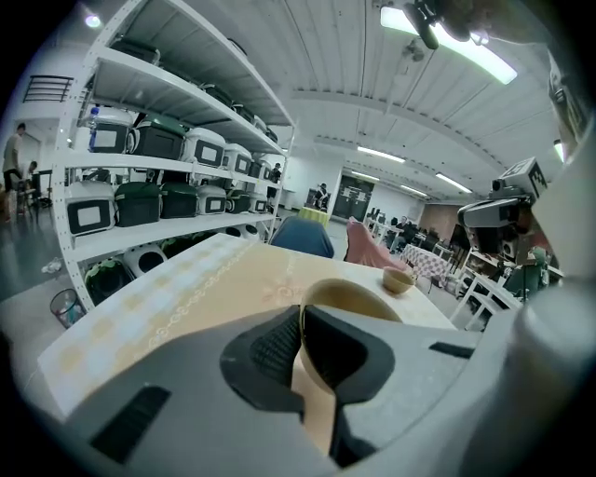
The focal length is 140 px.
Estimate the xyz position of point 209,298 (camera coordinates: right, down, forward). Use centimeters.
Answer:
(-16.6, 11.3, 22.2)

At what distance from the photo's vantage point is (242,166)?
1.103 metres

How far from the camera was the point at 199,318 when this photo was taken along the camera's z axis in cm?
17.8

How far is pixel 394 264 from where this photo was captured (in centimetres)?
123.4

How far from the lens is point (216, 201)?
116.4 centimetres

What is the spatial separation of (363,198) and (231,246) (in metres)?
5.222

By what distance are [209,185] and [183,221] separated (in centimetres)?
42.6

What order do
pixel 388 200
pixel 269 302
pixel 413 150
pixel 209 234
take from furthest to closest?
pixel 388 200, pixel 413 150, pixel 209 234, pixel 269 302

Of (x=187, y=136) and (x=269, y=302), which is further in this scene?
(x=187, y=136)

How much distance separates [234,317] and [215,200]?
1234mm

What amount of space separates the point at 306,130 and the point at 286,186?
7.093ft

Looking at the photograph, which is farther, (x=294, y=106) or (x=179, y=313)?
(x=294, y=106)

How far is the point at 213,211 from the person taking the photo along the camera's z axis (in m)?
1.163

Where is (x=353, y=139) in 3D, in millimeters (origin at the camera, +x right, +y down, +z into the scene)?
(1495, -2719, 3307)

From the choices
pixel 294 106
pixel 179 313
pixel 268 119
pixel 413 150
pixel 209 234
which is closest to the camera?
pixel 179 313

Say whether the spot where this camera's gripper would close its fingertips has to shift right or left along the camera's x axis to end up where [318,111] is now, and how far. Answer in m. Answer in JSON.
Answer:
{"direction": "right", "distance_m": 0.418}

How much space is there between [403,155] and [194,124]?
4618 mm

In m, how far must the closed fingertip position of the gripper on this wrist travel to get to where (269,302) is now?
0.180

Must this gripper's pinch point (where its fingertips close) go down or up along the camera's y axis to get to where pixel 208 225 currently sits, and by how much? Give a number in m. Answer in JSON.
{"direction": "up", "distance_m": 0.139}

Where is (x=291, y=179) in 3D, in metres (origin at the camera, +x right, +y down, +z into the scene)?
(-0.272, -2.136, 4.964)

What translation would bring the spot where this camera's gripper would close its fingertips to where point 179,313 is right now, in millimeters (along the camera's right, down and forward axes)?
(-200, 69, 59)

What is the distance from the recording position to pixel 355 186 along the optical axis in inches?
187.05

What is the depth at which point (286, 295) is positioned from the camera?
289 millimetres

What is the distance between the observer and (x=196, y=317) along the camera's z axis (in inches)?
6.96

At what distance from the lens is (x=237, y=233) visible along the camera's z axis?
5.142 ft

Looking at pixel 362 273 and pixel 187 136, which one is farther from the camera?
pixel 187 136

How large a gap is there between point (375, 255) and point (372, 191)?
4427 millimetres
